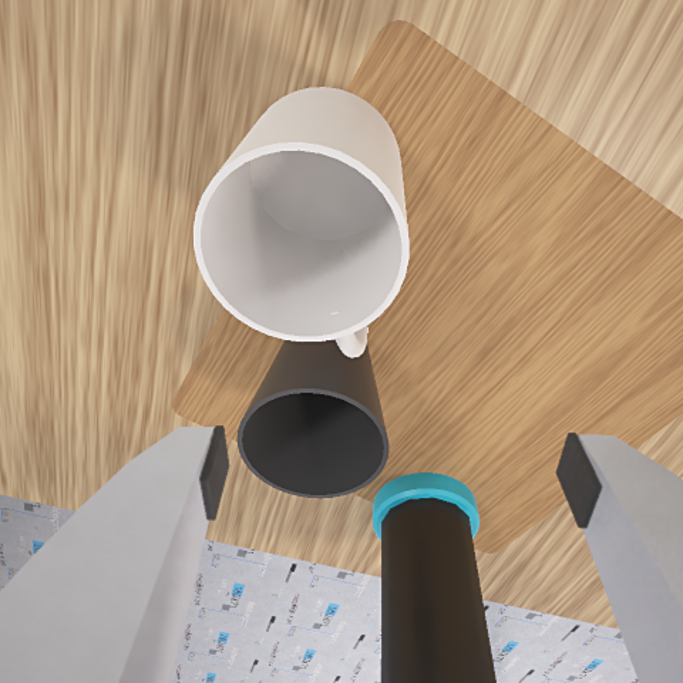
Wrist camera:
Which way, and how far, should the hand shift sideways to be centered on the cup at [315, 424]? Answer in meters. Format: JSON Positive means left. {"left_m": 0.034}
Along the approach vector, what's the offset from the TCP to the mug at [308, 221]? Answer in meters. Format: JSON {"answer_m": 0.235}
Hey, is the hand aimed at the mug at [308, 221] to within about 0.04 m? Format: JSON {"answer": false}
What's the approach-axis offset to the cup at [315, 424] from the fingertips? Answer in meters. Format: JSON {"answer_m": 0.204}
